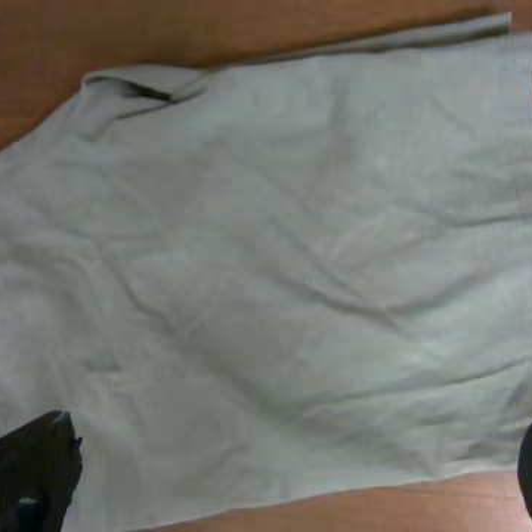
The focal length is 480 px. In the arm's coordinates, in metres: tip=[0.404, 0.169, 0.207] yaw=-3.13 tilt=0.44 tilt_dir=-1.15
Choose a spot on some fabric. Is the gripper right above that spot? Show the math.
Fabric: at (246, 271)
Going straight down, the gripper lands at: (362, 308)
Offset right in the image ≈ -0.078 m
Offset up in the image ≈ 0.023 m
Image right, in the arm's axes = (cos(yaw), sin(yaw)) = (cos(-3.13), sin(-3.13)) = (-1.000, -0.012)
Image up, in the arm's axes = (-sin(yaw), cos(yaw)) = (0.012, -1.000)
Move = offset right × image right + offset up × image up = -0.078 × (-1.000, -0.012) + 0.023 × (0.012, -1.000) = (0.078, -0.022) m
New position = tip + move = (0.404, 0.169) + (0.078, -0.022) = (0.482, 0.147) m
Distance to move = √(0.078² + (-0.022)²) = 0.081 m
Lined up (within 0.02 m)? 0.081 ≥ 0.02, so no
